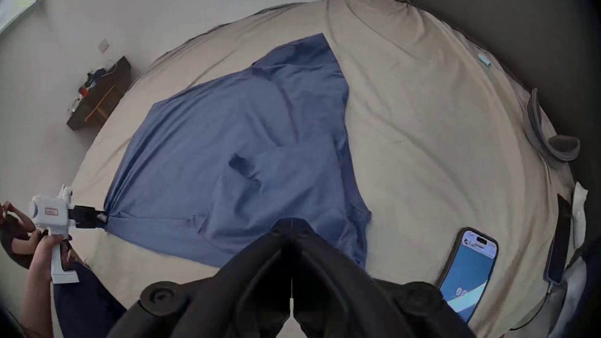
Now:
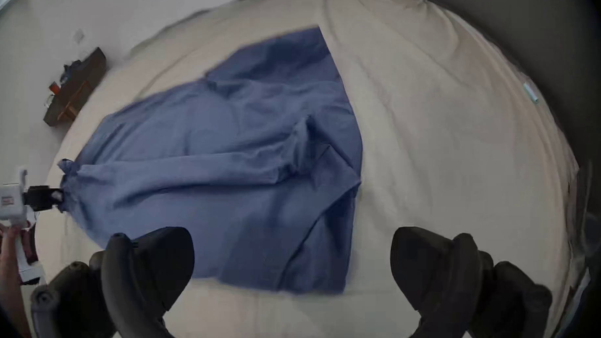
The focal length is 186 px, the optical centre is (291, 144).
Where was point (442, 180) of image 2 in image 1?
[396, 100]
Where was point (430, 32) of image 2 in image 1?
[402, 30]
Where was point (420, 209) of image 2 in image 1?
[383, 111]
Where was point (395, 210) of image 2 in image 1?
[369, 112]
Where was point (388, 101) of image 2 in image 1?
[365, 71]
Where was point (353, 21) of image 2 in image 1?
[347, 29]
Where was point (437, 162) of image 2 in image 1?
[393, 94]
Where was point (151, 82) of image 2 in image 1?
[202, 75]
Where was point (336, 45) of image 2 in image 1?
[336, 45]
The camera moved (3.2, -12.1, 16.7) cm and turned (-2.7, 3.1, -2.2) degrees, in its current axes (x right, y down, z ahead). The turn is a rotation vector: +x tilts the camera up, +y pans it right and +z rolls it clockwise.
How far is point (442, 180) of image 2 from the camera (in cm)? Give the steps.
In image 1: (396, 100)
Lens distortion: too large to triangulate
Depth: about 13.9 cm
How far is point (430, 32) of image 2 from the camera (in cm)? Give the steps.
In image 1: (402, 30)
Lens distortion: too large to triangulate
Depth: about 29.6 cm
